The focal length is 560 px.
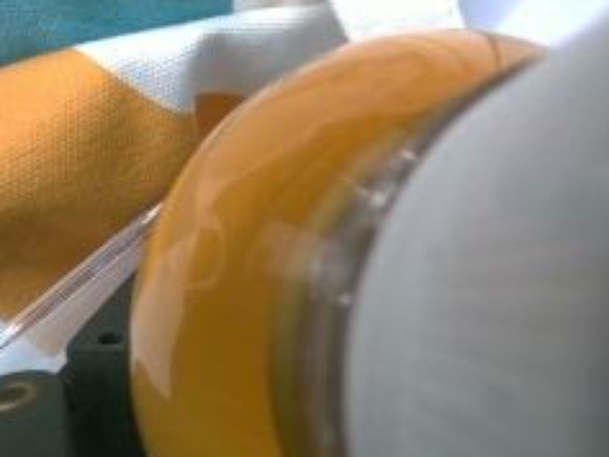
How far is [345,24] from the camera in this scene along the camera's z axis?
0.109 meters

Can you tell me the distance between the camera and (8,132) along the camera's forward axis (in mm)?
92

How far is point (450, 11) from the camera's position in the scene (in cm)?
11.2

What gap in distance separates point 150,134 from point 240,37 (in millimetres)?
25

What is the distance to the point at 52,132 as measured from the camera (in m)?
0.095

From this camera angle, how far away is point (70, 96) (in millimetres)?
95

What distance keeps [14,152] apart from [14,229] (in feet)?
0.045

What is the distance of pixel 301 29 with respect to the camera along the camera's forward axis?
0.376 feet

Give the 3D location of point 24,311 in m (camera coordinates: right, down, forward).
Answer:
(-0.055, 0.017, 0.112)

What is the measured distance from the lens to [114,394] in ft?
0.267

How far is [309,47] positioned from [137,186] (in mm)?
44

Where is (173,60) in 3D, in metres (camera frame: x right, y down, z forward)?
(-0.023, -0.030, 0.101)

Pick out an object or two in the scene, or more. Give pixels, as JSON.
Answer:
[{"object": "orange bottle", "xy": [229, 319]}]

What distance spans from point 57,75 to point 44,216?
24mm

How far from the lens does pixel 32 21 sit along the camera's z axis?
0.328 feet
